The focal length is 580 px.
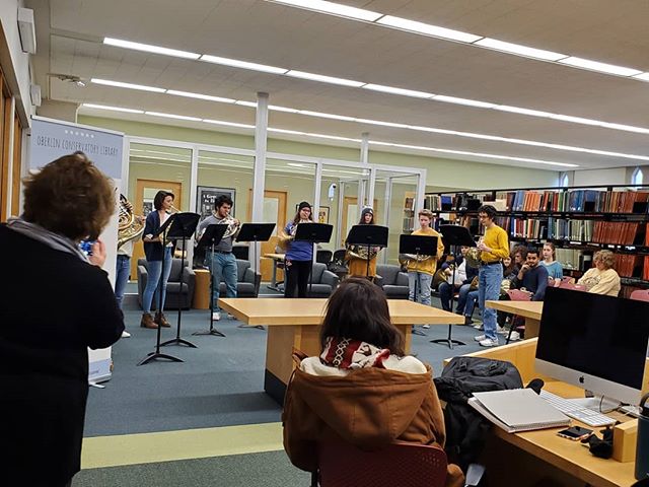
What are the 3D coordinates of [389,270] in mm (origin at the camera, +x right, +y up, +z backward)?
(1040, -427, -9195)

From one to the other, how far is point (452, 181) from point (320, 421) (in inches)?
564

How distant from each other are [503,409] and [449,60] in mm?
5261

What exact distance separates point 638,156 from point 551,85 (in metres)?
7.06

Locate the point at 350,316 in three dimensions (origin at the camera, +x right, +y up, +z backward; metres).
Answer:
(0.08, -0.23, -1.82)

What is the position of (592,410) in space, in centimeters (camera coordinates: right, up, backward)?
(99, -61, -213)

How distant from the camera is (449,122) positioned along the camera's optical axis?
10.0 m

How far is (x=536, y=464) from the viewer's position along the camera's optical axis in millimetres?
2496

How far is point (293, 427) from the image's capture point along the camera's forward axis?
1.78 metres

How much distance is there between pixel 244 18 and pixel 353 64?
5.60 feet

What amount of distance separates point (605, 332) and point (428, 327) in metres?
5.39

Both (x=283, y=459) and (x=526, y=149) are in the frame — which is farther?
(x=526, y=149)

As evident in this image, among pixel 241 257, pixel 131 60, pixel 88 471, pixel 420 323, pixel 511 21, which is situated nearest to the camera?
pixel 88 471

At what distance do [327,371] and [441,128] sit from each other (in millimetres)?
9557

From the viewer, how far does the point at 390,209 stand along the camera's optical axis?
1055 cm

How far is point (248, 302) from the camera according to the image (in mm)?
4113

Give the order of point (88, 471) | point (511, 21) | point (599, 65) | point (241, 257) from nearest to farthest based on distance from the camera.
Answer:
point (88, 471)
point (511, 21)
point (599, 65)
point (241, 257)

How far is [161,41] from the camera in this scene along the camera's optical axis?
6.37 metres

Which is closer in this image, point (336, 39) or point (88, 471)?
point (88, 471)

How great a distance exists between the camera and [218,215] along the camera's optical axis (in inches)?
261

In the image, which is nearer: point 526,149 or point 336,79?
point 336,79

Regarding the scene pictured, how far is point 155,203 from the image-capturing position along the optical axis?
5.82m

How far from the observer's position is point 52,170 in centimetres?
160
